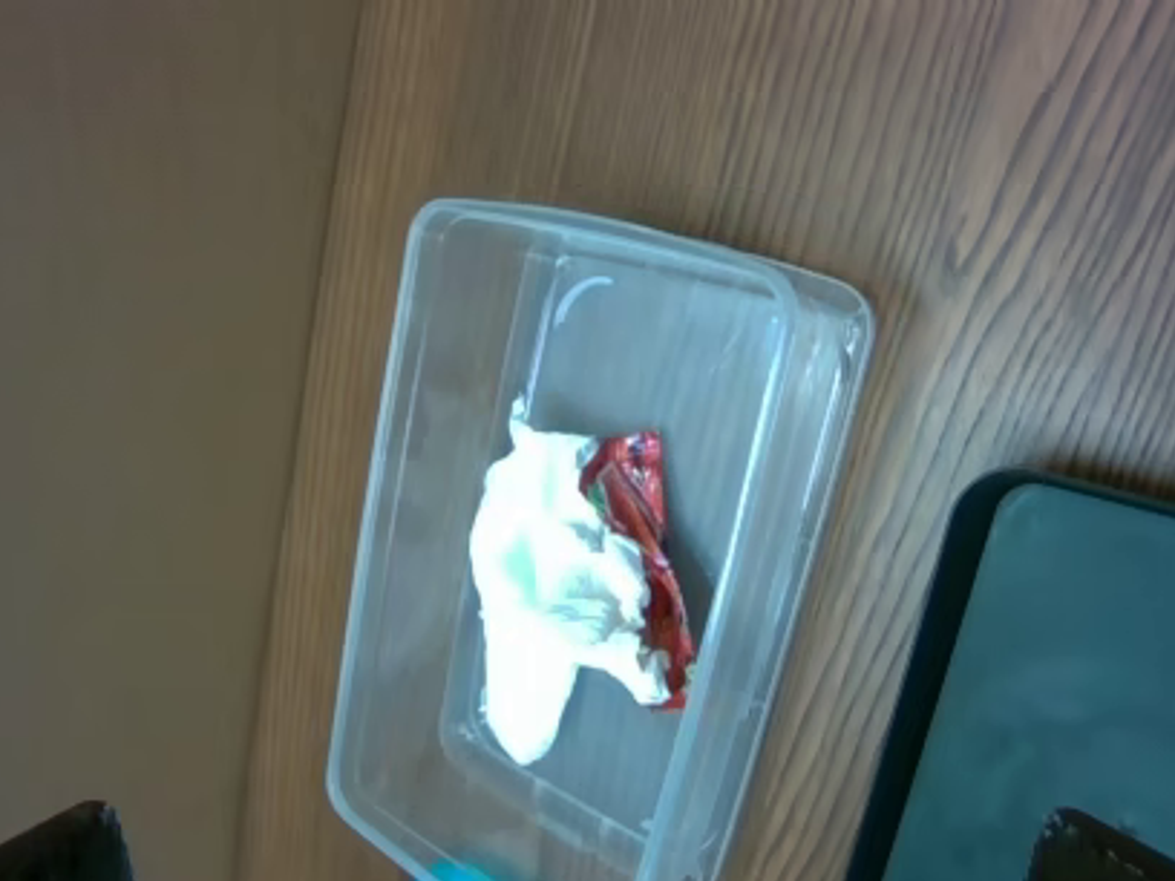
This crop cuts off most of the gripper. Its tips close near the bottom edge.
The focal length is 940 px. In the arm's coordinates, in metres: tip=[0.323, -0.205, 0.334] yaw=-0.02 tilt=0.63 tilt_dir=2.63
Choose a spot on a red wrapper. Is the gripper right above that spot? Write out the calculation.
Red wrapper: pixel (623, 476)
Where the gripper would land: (1030, 502)
Gap right in the image ≈ -0.184 m
Gap up in the image ≈ 0.000 m
Image right, in the arm's axes = (cos(yaw), sin(yaw)) = (cos(-0.02), sin(-0.02)) = (1.000, -0.020)
Image up, in the arm's axes = (-sin(yaw), cos(yaw)) = (0.020, 1.000)
Move = gap right * image right + gap up * image up = -0.184 * (1.000, -0.020) + 0.000 * (0.020, 1.000) = (-0.184, 0.004) m
Goal = tip + move = (0.323, -0.205) + (-0.184, 0.004) = (0.139, -0.201) m
Distance to move = sqrt((-0.184)^2 + 0.004^2) = 0.184 m
Lined up (within 0.02 m)? 0.184 >= 0.02, so no
